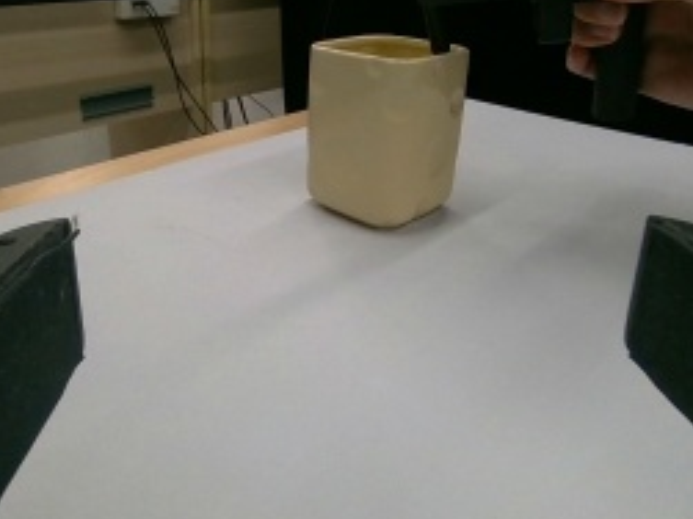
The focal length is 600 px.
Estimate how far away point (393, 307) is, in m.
0.308
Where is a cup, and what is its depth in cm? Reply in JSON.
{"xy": [387, 89], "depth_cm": 34.3}
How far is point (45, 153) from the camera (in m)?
2.242
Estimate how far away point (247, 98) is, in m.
1.943
